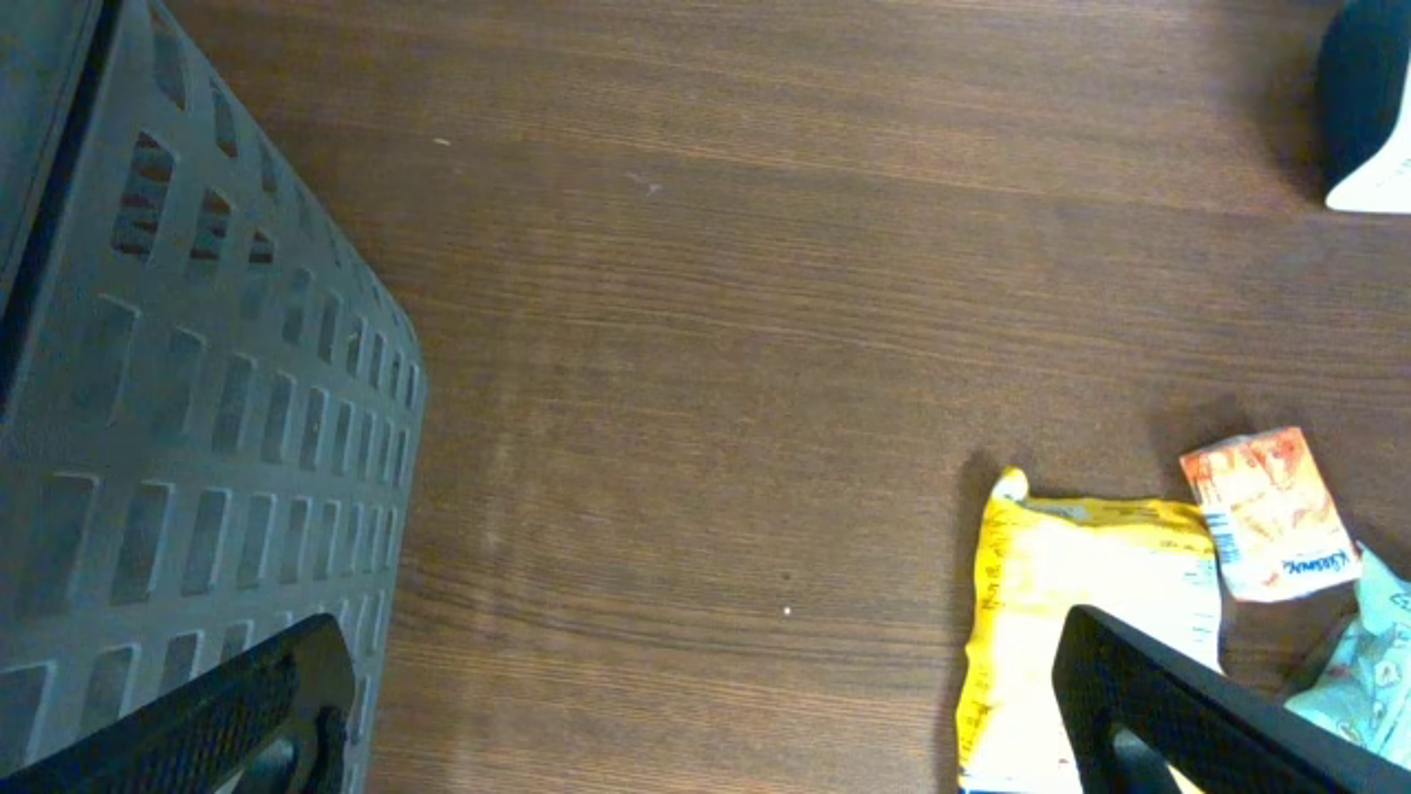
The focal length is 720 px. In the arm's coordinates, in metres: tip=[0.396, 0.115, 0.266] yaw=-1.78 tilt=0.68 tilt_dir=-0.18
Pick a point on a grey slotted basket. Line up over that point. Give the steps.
Grey slotted basket: pixel (217, 384)
Going straight down, the gripper lands at: (715, 587)
Offset right in the picture ≈ -0.132 m
Offset up in the picture ≈ 0.056 m
Picture right, in the arm's axes = (cos(yaw), sin(yaw)) = (cos(-1.78), sin(-1.78)) = (-0.208, -0.978)
Picture up, in the arm's axes = (-sin(yaw), cos(yaw)) = (0.978, -0.208)
Move = offset right × picture right + offset up × picture up = -0.132 × (-0.208, -0.978) + 0.056 × (0.978, -0.208) = (0.082, 0.117) m
Goal = tip + move = (0.396, 0.115) + (0.082, 0.117) = (0.478, 0.232) m
Distance to move = √(0.082² + 0.117²) = 0.143 m
Lined up to begin with (within 0.02 m)? 0.143 ≥ 0.02, so no
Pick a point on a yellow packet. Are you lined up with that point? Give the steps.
Yellow packet: pixel (1114, 554)
Going straight down, the gripper lands at: (715, 587)
Offset right in the picture ≈ 0.194 m
Offset up in the picture ≈ 0.018 m
Picture right, in the arm's axes = (cos(yaw), sin(yaw)) = (cos(-1.78), sin(-1.78)) = (-0.208, -0.978)
Picture up, in the arm's axes = (-sin(yaw), cos(yaw)) = (0.978, -0.208)
Move = offset right × picture right + offset up × picture up = 0.194 × (-0.208, -0.978) + 0.018 × (0.978, -0.208) = (-0.023, -0.193) m
Goal = tip + move = (0.396, 0.115) + (-0.023, -0.193) = (0.373, -0.078) m
Distance to move = √((-0.023)² + (-0.193)²) = 0.194 m
Lined up (within 0.02 m)? 0.194 ≥ 0.02, so no
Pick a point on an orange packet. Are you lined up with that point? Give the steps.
Orange packet: pixel (1286, 552)
Going straight down, the gripper lands at: (715, 587)
Offset right in the picture ≈ 0.274 m
Offset up in the picture ≈ 0.019 m
Picture right, in the arm's axes = (cos(yaw), sin(yaw)) = (cos(-1.78), sin(-1.78)) = (-0.208, -0.978)
Picture up, in the arm's axes = (-sin(yaw), cos(yaw)) = (0.978, -0.208)
Move = offset right × picture right + offset up × picture up = 0.274 × (-0.208, -0.978) + 0.019 × (0.978, -0.208) = (-0.038, -0.272) m
Goal = tip + move = (0.396, 0.115) + (-0.038, -0.272) = (0.358, -0.157) m
Distance to move = √((-0.038)² + (-0.272)²) = 0.275 m
Lined up (within 0.02 m)? 0.275 ≥ 0.02, so no
